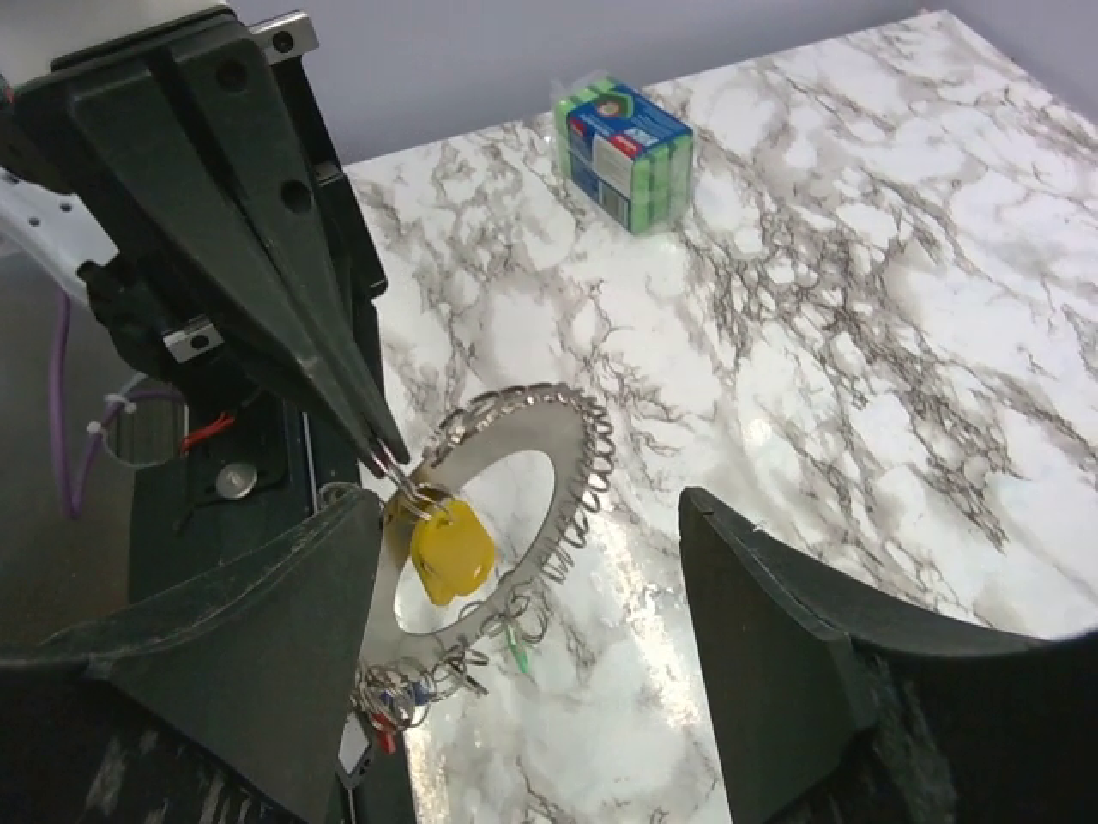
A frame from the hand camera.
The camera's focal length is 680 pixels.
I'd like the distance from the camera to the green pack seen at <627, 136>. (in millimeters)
It's 541 millimeters away.
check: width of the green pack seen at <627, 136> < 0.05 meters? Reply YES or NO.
NO
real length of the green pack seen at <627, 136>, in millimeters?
It comes to about 142 millimeters.
